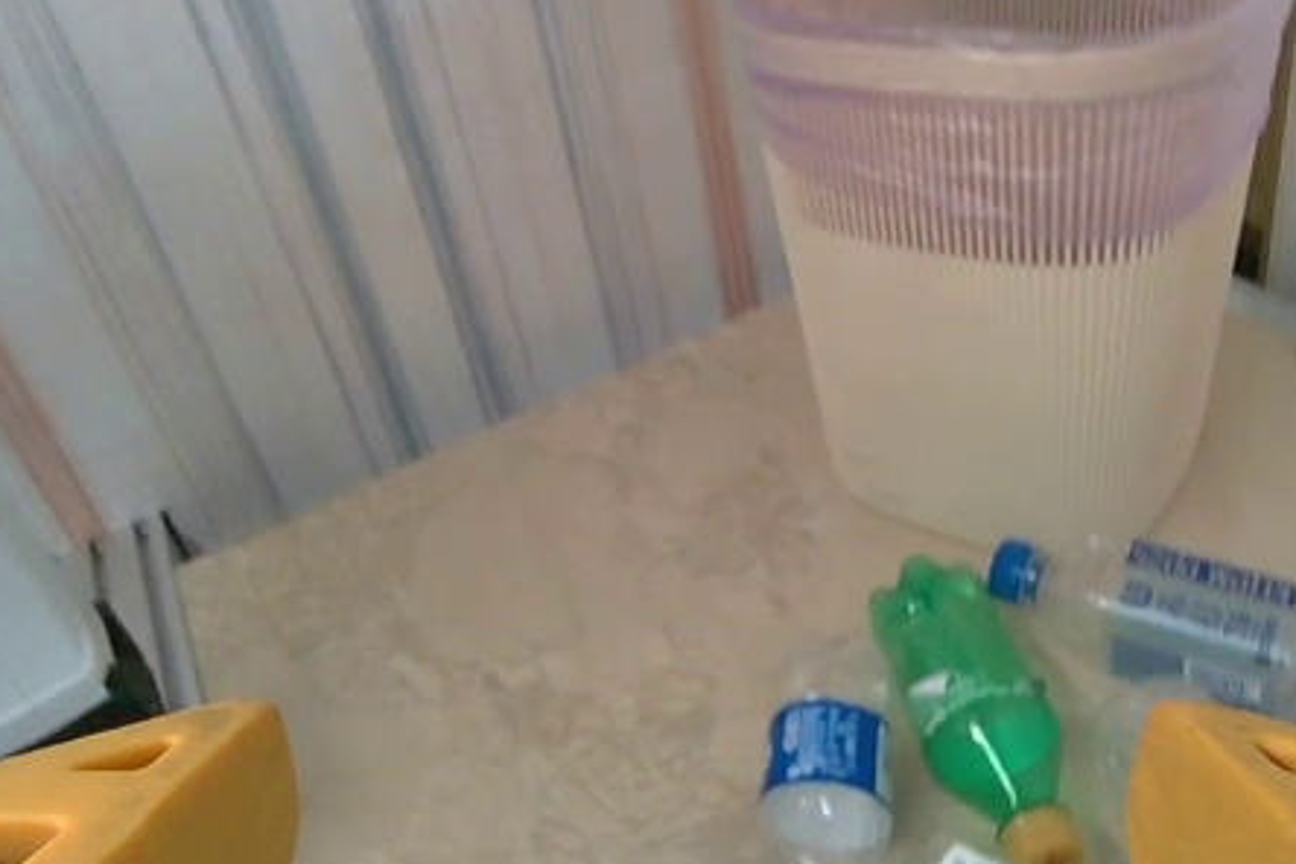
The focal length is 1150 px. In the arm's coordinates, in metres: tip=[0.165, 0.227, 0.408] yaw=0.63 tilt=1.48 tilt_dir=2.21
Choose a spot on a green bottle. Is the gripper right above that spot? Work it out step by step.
Green bottle: at (979, 704)
Spot straight below the gripper: below the picture
Error right in the picture ≈ 0.067 m
Error up in the picture ≈ 0.278 m
Picture right, in the arm's axes = (cos(yaw), sin(yaw)) = (cos(0.63), sin(0.63)) = (0.808, 0.589)
Picture up, in the arm's axes = (-sin(yaw), cos(yaw)) = (-0.589, 0.808)
Move = error right * picture right + error up * picture up = 0.067 * (0.808, 0.589) + 0.278 * (-0.589, 0.808) = (-0.110, 0.264) m
New position = tip + move = (0.165, 0.227) + (-0.110, 0.264) = (0.055, 0.491) m
Distance to move = sqrt((-0.110)^2 + 0.264^2) = 0.286 m
Lined up (within 0.02 m)? 0.286 >= 0.02, so no
